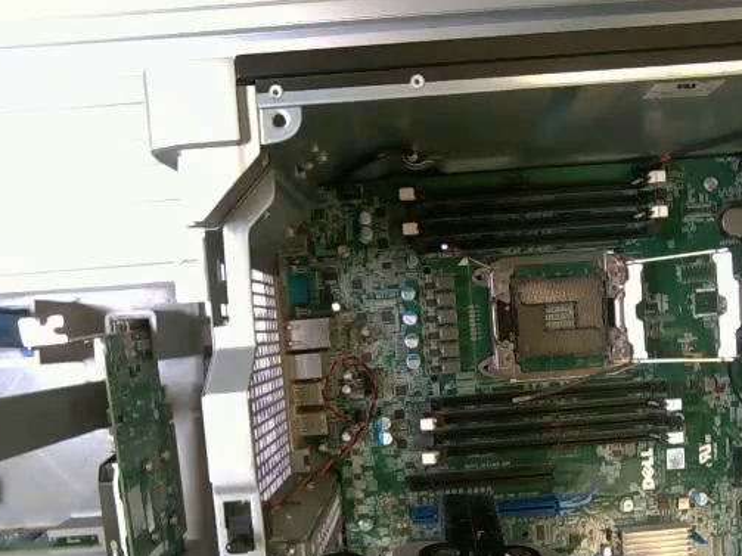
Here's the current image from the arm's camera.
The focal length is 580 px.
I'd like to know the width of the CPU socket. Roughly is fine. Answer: Roughly 8 centimetres.
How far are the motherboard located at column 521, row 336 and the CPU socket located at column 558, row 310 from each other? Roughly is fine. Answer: Roughly 3 centimetres.
